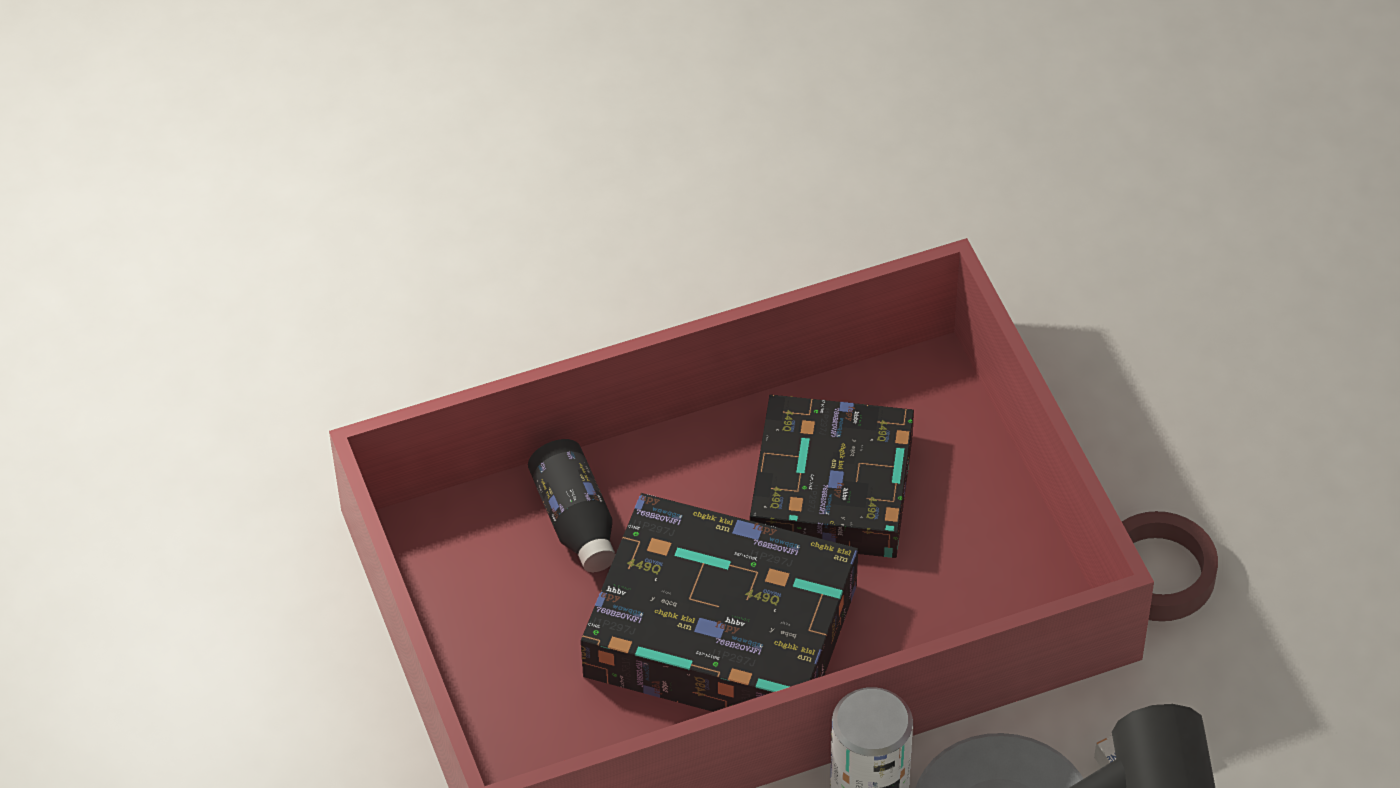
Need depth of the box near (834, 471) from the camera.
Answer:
about 327cm
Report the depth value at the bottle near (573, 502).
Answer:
about 324cm
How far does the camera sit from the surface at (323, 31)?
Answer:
about 366cm
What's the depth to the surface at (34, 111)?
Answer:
about 360cm
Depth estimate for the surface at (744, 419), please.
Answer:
about 336cm
